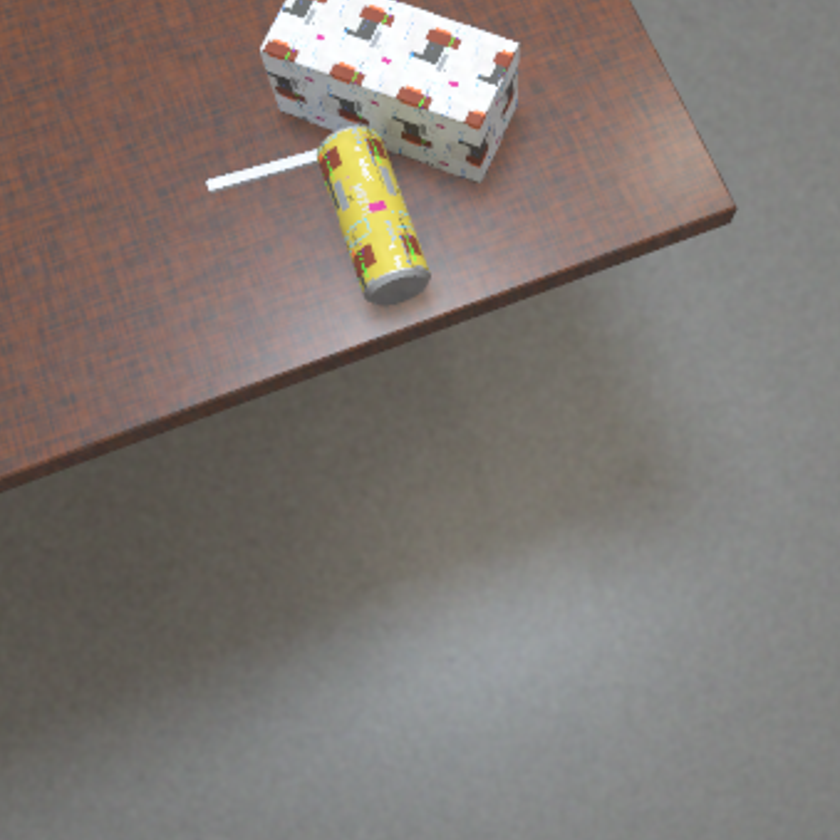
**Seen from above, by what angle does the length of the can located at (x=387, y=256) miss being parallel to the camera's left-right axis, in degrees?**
72

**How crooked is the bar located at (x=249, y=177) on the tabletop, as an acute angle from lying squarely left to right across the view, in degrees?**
16

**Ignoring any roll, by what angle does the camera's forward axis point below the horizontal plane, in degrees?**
73

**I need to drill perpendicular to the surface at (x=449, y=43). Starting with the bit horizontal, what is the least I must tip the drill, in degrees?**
90

